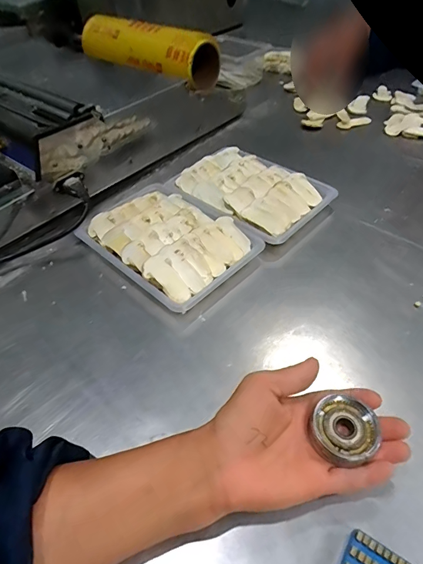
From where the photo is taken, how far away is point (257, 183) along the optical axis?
1.702 feet

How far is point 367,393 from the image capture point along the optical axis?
298 millimetres

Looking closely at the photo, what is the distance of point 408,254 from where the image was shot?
45.6 cm

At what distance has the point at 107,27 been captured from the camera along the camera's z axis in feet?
2.594

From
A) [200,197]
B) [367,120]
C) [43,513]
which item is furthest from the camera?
[367,120]

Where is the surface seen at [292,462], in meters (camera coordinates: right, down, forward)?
(0.058, 0.129, 0.265)

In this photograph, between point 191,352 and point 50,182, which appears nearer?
point 191,352

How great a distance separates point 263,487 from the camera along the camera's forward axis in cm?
24.6

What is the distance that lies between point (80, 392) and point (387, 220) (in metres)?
0.434

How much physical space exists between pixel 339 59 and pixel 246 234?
541mm

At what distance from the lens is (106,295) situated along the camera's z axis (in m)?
0.433

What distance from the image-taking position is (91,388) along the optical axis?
1.164 ft

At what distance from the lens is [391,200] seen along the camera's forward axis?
52.9 cm

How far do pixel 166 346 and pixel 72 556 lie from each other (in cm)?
18.6

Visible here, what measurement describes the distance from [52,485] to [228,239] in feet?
1.003

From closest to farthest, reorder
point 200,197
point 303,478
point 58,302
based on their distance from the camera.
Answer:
point 303,478 → point 58,302 → point 200,197

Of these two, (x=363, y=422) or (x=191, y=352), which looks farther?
(x=191, y=352)

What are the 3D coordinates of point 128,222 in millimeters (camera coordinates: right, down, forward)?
(-106, -77, 477)

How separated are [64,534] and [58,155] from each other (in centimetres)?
52.3

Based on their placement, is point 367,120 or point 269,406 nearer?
point 269,406

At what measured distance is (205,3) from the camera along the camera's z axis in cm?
123.2

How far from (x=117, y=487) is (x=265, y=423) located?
10.7 cm

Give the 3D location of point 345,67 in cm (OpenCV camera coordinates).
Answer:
(27.3, -43.8, 76.0)
